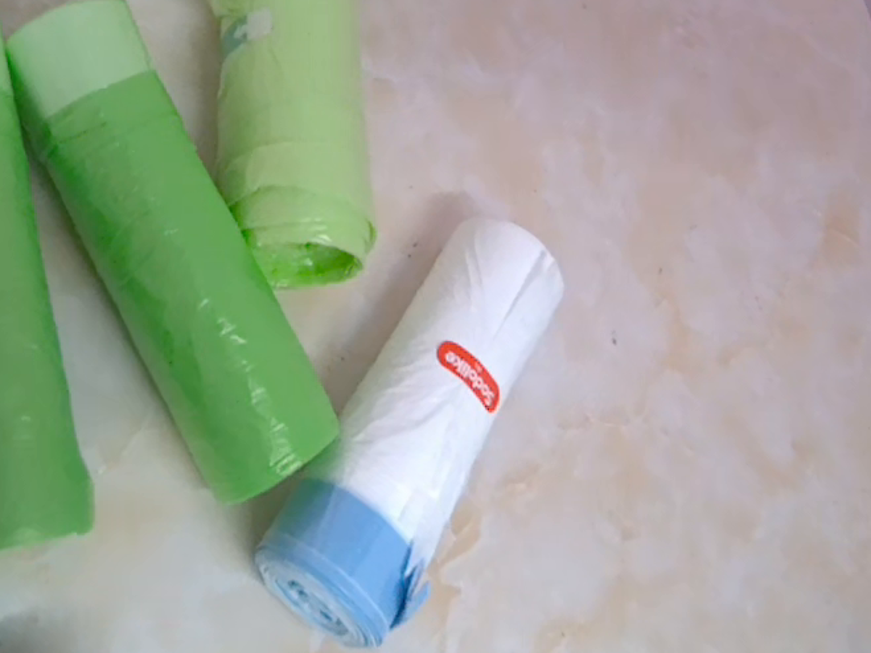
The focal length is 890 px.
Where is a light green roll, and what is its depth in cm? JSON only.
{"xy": [286, 1], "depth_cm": 29.9}
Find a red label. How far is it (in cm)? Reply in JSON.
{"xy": [461, 365], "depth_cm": 29.0}
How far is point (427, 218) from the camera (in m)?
0.354
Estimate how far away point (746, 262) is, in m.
0.443
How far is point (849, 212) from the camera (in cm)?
49.9
